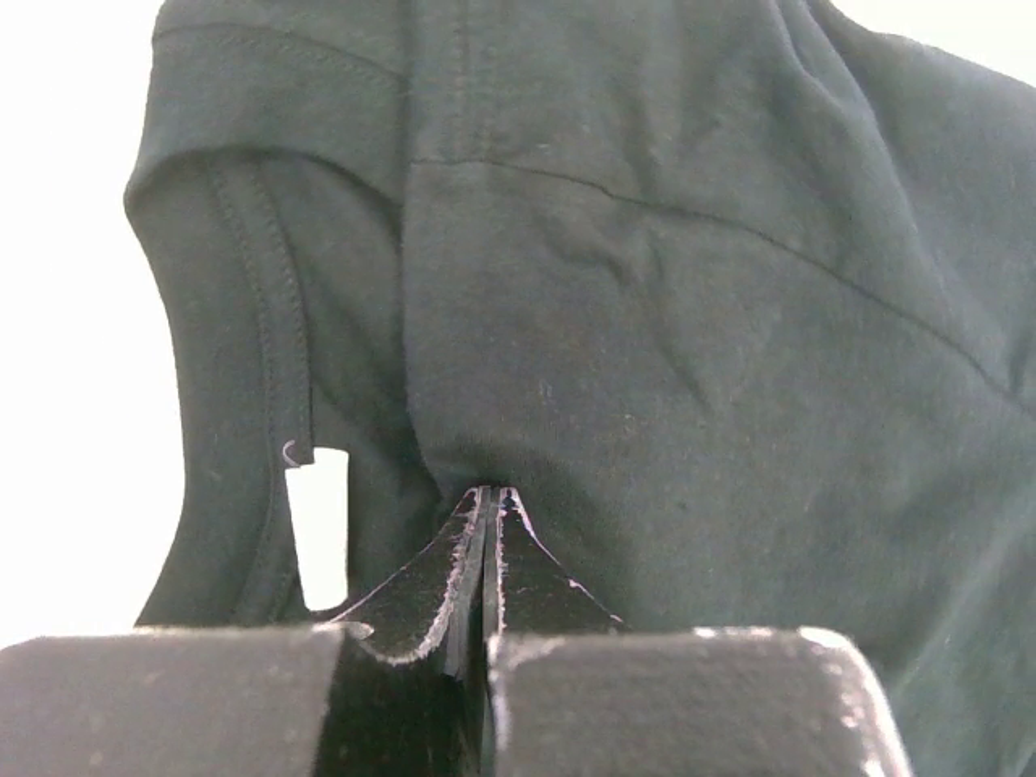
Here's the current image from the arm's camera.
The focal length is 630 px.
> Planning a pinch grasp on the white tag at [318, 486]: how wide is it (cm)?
1.1
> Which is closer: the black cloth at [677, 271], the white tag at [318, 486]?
white tag
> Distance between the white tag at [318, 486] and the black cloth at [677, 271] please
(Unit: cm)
10.0
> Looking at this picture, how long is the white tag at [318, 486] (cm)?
3.5
